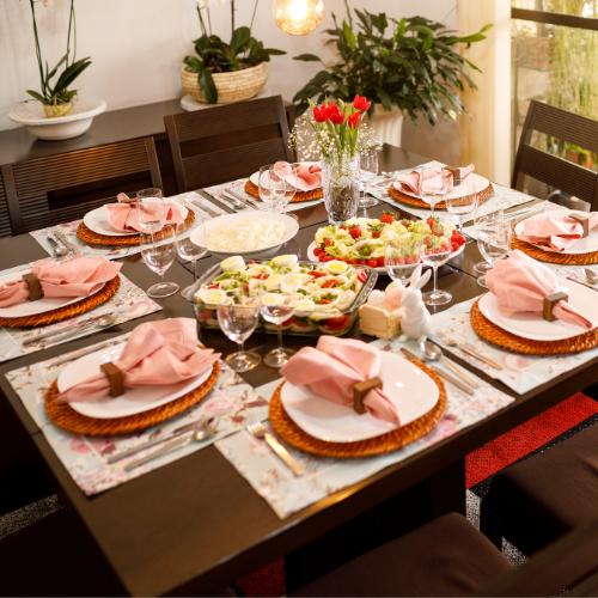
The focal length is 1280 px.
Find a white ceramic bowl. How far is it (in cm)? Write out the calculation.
Position in the image: (59, 122)
Opposite edges: (11, 120), (105, 108)
Span in the image = √((105 - 11)² + (120 - 108)²) = 95 px
Real span ≈ 32.0 cm
Depth = focal length · real span / span in the image = 1280 · 32.0 / 95 = 431.2 cm
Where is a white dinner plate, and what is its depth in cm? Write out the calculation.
Position in the image: (364, 425)
Opposite edges: (294, 421), (437, 386)
Span in the image = √((437 - 294)² + (421 - 386)²) = 147 px
Real span ≈ 26.7 cm
Depth = focal length · real span / span in the image = 1280 · 26.7 / 147 = 232.5 cm
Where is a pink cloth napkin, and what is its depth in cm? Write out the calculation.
Position in the image: (152, 359)
Opposite edges: (59, 398), (197, 341)
Span in the image = √((197 - 59)² + (398 - 341)²) = 149 px
Real span ≈ 28.8 cm
Depth = focal length · real span / span in the image = 1280 · 28.8 / 149 = 247.4 cm
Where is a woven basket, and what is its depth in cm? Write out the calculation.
Position in the image: (227, 84)
Opposite edges: (183, 87), (266, 80)
Span in the image = √((266 - 183)² + (87 - 80)²) = 83 px
Real span ≈ 29.4 cm
Depth = focal length · real span / span in the image = 1280 · 29.4 / 83 = 453.4 cm
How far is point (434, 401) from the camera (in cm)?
233.4
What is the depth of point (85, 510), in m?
2.186
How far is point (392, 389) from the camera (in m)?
2.378
